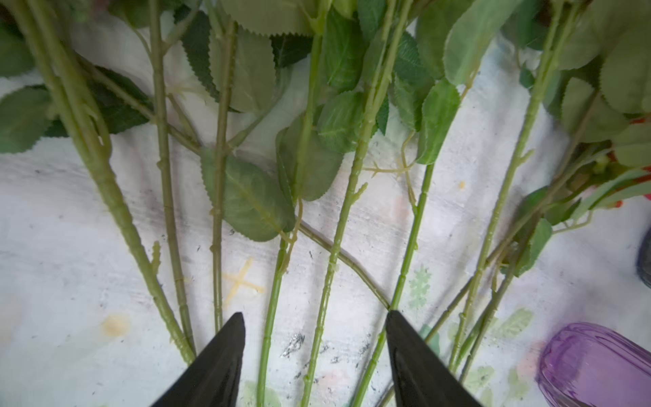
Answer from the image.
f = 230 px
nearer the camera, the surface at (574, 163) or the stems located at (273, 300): The stems located at (273, 300)
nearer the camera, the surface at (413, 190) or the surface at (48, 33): The surface at (48, 33)
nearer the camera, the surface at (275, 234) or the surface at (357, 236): The surface at (275, 234)
